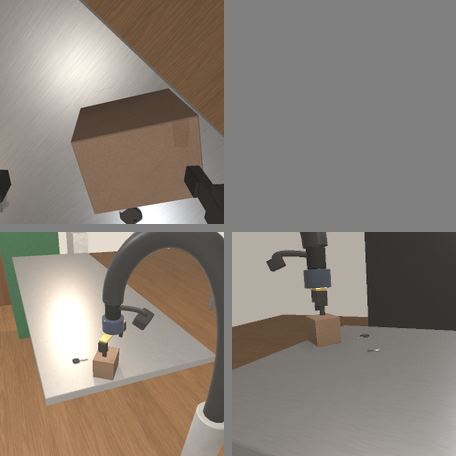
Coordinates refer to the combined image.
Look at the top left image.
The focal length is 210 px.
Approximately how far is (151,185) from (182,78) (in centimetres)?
91.6

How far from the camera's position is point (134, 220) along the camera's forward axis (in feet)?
0.821

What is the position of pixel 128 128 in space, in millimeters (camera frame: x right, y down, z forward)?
(10, 10, 138)

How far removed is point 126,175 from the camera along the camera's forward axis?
148 millimetres

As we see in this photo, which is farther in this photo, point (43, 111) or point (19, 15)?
point (43, 111)

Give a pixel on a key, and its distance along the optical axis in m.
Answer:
[131, 215], 0.246 m

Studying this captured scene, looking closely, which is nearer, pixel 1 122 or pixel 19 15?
pixel 19 15

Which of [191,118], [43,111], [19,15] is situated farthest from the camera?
[43,111]

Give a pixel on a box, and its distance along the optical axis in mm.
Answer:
[136, 150], 141 mm

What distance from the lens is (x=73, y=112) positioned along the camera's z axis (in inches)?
7.88

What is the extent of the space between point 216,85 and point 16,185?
1.001 m

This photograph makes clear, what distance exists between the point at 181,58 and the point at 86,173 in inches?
36.23

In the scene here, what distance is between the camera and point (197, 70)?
0.982m

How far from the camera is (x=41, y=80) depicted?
188 mm

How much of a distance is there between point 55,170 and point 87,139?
4.24 inches

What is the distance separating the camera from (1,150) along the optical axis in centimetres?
21.2

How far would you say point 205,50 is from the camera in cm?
95.2

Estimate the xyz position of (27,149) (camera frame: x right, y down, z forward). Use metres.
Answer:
(-0.087, 0.039, 0.213)

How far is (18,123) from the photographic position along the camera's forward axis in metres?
0.202
